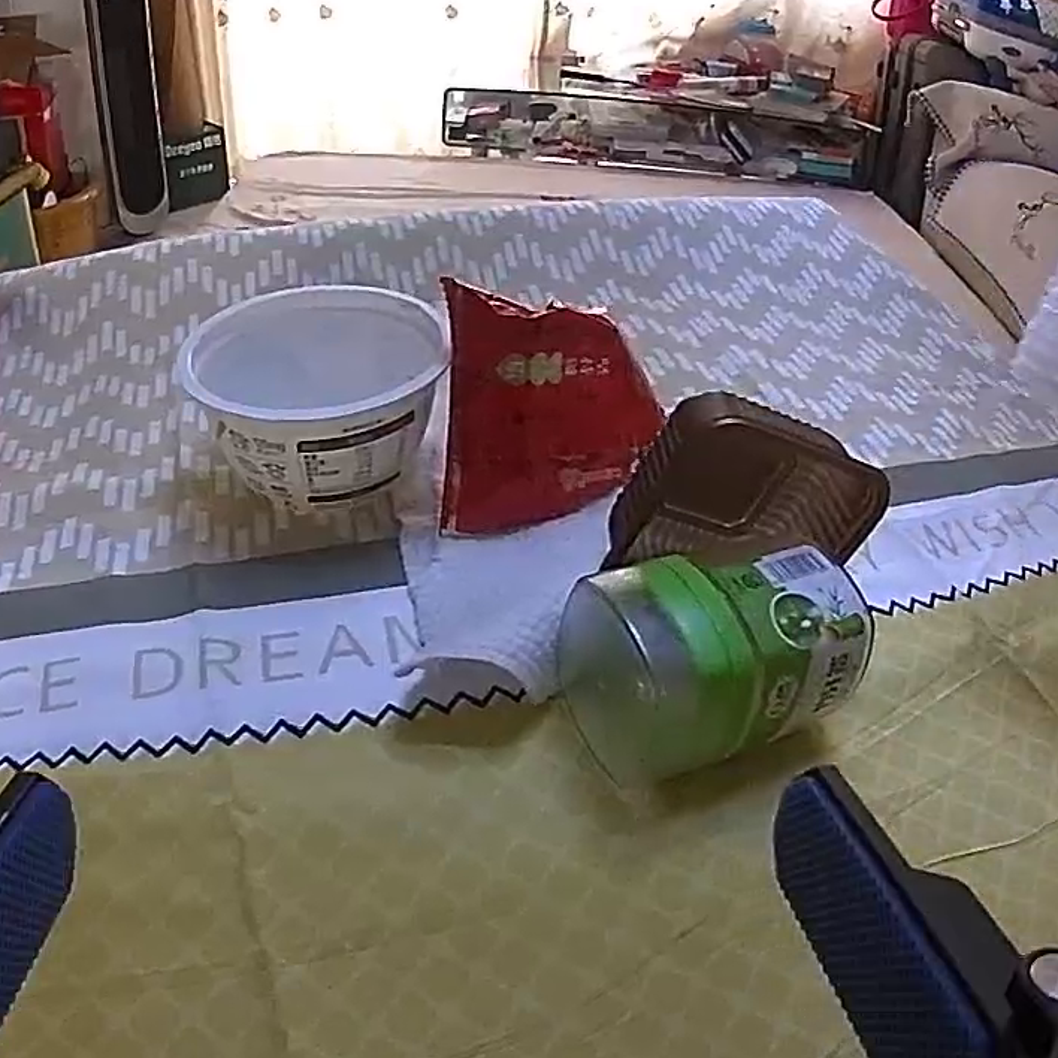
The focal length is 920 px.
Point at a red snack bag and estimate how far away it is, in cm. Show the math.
Location: (532, 423)
Edges: (551, 304), (553, 518)
Apparent size = √((553 − 551)² + (518 − 304)²) = 214 px
Real size ≈ 7.0 cm
Distance = focal length × real size / apparent size = 920 × 7.0 / 214 = 30.1 cm
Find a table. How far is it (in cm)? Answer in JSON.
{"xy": [423, 1021], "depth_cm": 18.3}
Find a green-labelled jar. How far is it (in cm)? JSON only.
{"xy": [704, 670], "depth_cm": 20.4}
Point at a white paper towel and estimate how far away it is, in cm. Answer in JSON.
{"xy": [480, 610], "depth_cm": 27.9}
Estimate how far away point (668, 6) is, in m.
2.399
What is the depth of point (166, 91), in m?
2.428
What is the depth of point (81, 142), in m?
2.215
